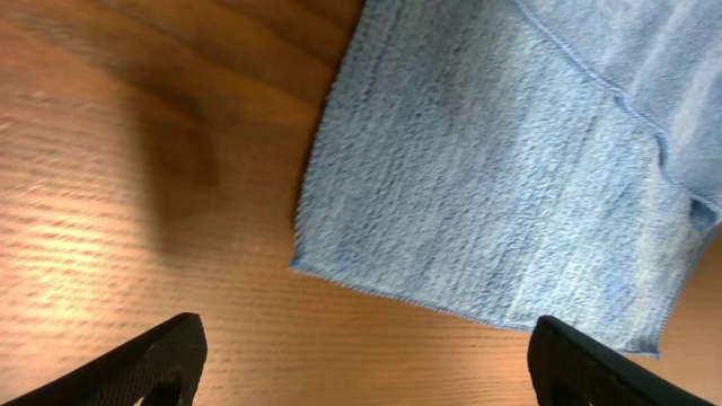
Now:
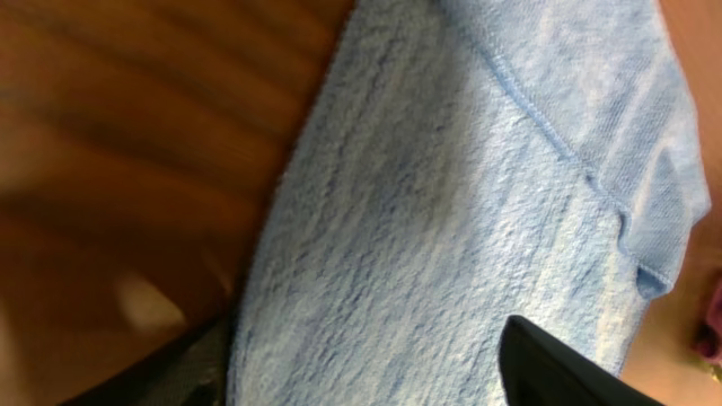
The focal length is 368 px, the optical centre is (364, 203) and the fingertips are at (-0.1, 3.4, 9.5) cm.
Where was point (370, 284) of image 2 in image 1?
[401, 173]
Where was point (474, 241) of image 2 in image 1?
[496, 151]
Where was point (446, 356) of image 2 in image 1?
[473, 250]
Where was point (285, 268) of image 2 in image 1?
[336, 153]
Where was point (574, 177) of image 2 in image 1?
[602, 98]
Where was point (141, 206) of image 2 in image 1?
[243, 101]
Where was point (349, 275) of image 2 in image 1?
[385, 165]
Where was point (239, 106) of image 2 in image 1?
[302, 35]
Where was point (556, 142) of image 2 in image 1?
[578, 64]
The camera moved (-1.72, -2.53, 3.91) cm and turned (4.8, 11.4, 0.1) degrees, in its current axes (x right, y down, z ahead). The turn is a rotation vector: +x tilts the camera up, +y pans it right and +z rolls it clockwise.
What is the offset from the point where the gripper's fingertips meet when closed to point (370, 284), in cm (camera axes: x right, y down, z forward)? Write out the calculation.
In image 1: (401, 173)
Lens distortion: small
Without the rotation = (401, 173) rotated by (-4.8, -11.4, -0.1) degrees = (327, 204)
Shift in y = 204 − 284 = -80 px
Pixels from centre = 204 − 203 = 1 px
Depth = (focal length × move down − pixels from centre × move ahead) ÷ shift = (368 × (-2.53) − 1 × 3.91) ÷ (-80) = (-931.04 − 3.91) ÷ (-80) = -934.95 ÷ (-80) = 11.7 cm
Right of the camera = (x − centre x) × depth ÷ focal length = (370 − 364) × 11.7 ÷ 368 = 0.2 cm
Down from the camera = (y − centre y) × depth ÷ focal length = (284 − 203) × 11.7 ÷ 368 = 2.6 cm
Offset = (right, down, depth) − fingertips = (0.2, 2.6, 11.7) − (-0.1, 3.4, 9.5) = (0.3, -0.8, 2.2) cm
Would the fingertips close on that exact spot? no
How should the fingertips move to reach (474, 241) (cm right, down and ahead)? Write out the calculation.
In image 1: (496, 151)
Lens distortion: small
Without the rotation = (496, 151) rotated by (-4.8, -11.4, -0.1) degrees = (417, 184)
Shift in x = 417 − 474 = -57 px
Pixels from centre = 417 − 364 = 53 px
Depth = (focal length × move right − pixels from centre × move ahead) ÷ shift = (368 × (-1.72) − 53 × 3.91) ÷ (-57) = (-632.96 − 207.23) ÷ (-57) = -840.19 ÷ (-57) = 14.7 cm
Right of the camera = (x − centre x) × depth ÷ focal length = (474 − 364) × 14.7 ÷ 368 = 4.4 cm
Down from the camera = (y − centre y) × depth ÷ focal length = (241 − 203) × 14.7 ÷ 368 = 1.5 cm
Offset = (right, down, depth) − fingertips = (4.4, 1.5, 14.7) − (-0.1, 3.4, 9.5) = (4.5, -1.9, 5.2) cm
Would the fingertips close on that exact spot? no
